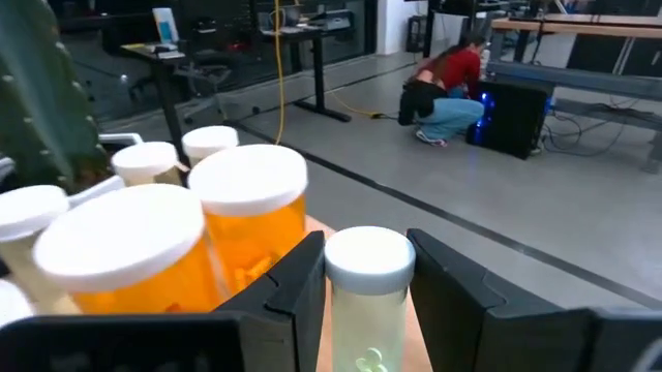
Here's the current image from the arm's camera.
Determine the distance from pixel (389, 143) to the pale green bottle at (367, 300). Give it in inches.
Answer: The distance is about 99.7 in.
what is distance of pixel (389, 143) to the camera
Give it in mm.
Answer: Estimated at 2566 mm.
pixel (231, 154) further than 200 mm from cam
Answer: no
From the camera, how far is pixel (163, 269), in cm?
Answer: Somewhere near 9.5 cm.
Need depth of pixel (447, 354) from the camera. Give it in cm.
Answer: Roughly 7.4 cm.
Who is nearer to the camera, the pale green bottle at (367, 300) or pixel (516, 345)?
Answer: I'd say pixel (516, 345).
